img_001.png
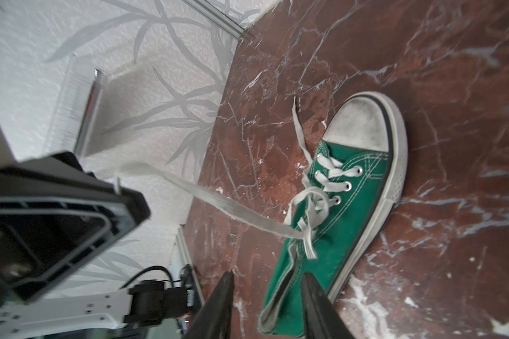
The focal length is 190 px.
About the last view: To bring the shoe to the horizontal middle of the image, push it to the left.
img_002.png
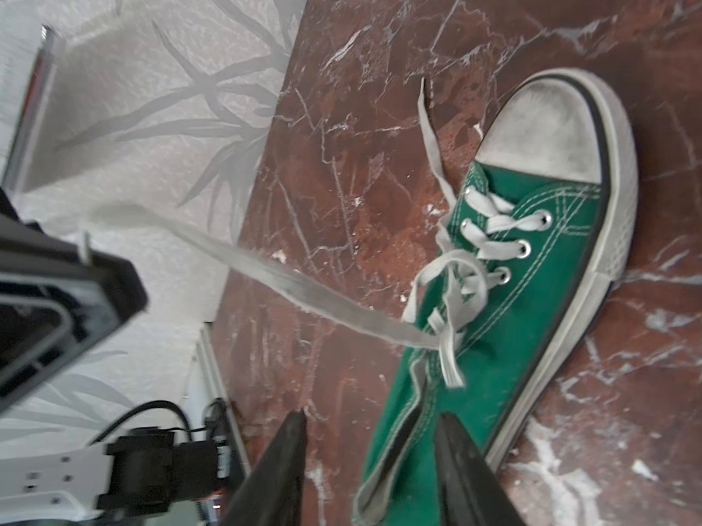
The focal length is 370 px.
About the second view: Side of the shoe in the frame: right.
